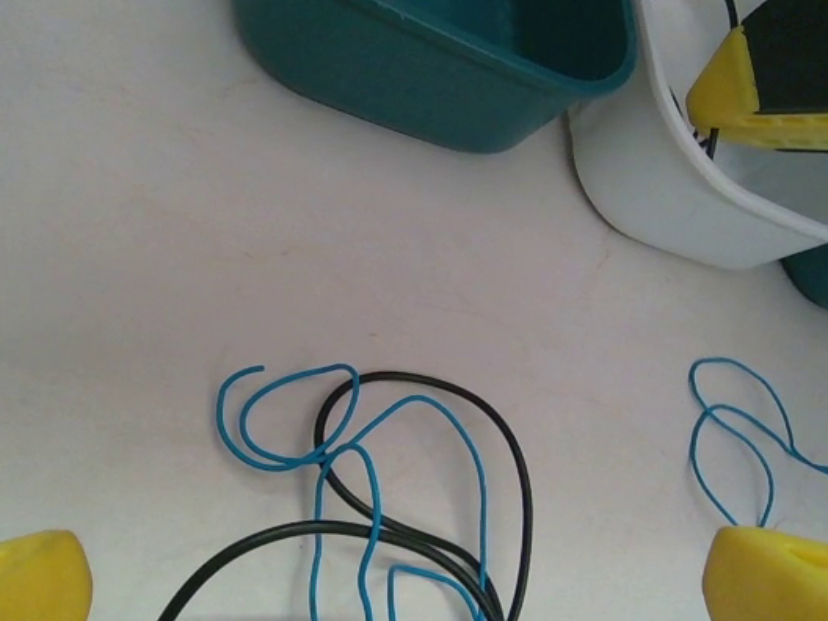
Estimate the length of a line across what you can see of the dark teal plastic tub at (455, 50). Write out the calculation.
Real size ≈ 14.8 cm
Edges: (253, 54), (634, 54)
Size in pixels = 634 − 253 = 381 px
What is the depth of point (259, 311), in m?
0.203
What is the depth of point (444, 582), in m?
0.201
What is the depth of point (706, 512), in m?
0.273
